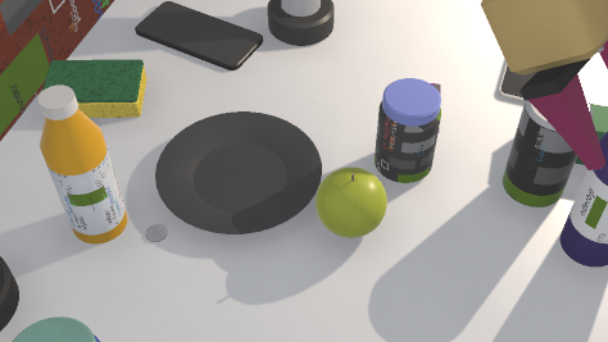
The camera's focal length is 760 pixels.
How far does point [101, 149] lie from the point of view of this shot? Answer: approximately 70.4 centimetres
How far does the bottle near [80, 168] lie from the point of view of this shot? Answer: approximately 69.4 centimetres
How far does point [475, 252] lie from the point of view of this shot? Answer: approximately 76.3 centimetres
